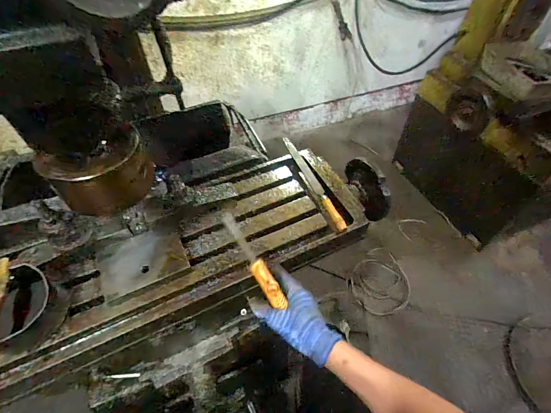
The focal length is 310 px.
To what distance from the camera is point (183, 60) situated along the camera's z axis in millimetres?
1552

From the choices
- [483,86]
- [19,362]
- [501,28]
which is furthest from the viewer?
[501,28]

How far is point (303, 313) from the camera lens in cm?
44.6

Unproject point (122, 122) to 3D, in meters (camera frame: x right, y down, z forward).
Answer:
(-0.188, -0.105, 0.400)

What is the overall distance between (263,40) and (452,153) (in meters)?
1.088

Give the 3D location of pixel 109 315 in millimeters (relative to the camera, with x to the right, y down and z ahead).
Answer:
(-251, 166, 494)

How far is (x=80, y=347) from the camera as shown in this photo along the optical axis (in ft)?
1.559

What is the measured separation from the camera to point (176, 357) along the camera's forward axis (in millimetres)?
611

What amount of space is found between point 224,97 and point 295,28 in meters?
0.519

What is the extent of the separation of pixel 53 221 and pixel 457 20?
2.204 m

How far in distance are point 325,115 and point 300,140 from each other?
24.6 cm

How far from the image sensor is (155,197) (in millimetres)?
549

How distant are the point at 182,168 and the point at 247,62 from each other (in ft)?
4.073

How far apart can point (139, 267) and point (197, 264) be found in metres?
0.090

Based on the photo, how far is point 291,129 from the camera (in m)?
2.077

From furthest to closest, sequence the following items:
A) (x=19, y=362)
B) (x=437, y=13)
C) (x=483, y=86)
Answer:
1. (x=437, y=13)
2. (x=483, y=86)
3. (x=19, y=362)

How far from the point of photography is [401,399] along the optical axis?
14.58 inches

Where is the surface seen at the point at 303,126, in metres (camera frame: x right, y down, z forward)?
(0.198, -0.548, 2.112)

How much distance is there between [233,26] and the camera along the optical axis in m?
1.513

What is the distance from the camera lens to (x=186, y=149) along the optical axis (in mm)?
639

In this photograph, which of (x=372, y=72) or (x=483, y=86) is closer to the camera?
(x=483, y=86)

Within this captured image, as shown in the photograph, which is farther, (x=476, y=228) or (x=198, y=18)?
(x=198, y=18)

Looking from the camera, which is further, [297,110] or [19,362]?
[297,110]
